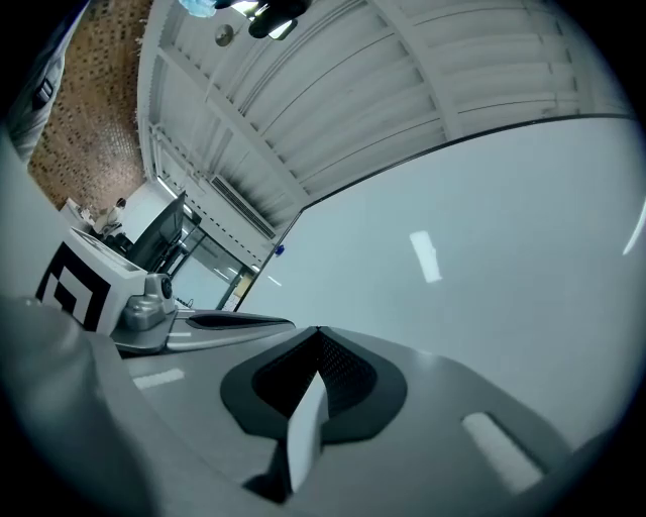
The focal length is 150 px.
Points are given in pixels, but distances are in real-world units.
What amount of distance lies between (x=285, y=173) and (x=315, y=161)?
0.402m

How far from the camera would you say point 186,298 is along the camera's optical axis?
2894 millimetres

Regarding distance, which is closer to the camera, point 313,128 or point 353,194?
point 353,194

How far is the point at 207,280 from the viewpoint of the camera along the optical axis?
129.80 inches

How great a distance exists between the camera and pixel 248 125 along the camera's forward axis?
1297mm

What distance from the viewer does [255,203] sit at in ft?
7.870

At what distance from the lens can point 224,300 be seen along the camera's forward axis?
3.543m

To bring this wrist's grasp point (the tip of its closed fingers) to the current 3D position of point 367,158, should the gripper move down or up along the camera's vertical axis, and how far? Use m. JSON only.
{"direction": "up", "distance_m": 0.959}

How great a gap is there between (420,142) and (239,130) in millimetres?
1749

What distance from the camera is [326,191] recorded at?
175.0 cm

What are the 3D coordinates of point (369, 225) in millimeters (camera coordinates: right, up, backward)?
(70, 40, -206)

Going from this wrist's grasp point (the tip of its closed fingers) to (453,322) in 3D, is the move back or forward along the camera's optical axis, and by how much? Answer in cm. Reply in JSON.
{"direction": "back", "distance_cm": 2.9}

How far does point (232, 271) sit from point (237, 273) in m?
0.148

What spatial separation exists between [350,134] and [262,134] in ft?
3.194

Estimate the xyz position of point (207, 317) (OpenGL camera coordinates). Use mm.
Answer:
(-98, -55, -111)

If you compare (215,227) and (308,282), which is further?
(215,227)

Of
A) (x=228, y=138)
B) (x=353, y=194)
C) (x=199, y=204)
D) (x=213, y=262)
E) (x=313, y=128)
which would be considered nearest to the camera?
(x=353, y=194)

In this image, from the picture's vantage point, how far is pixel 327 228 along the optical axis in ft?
0.934

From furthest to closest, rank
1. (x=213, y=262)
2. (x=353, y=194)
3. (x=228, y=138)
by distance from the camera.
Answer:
(x=213, y=262) > (x=228, y=138) > (x=353, y=194)

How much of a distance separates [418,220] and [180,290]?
14.476 feet

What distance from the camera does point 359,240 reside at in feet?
0.655

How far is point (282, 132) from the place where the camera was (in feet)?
4.333

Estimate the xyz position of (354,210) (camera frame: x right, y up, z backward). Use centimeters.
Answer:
(6.2, 7.8, -26.1)

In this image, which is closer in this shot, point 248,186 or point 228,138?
point 228,138

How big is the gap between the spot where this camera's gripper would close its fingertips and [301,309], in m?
0.081

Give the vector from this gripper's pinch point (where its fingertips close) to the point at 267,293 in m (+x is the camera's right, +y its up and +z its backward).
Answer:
(-0.088, -0.018, -0.161)

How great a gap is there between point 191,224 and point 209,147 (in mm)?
2236
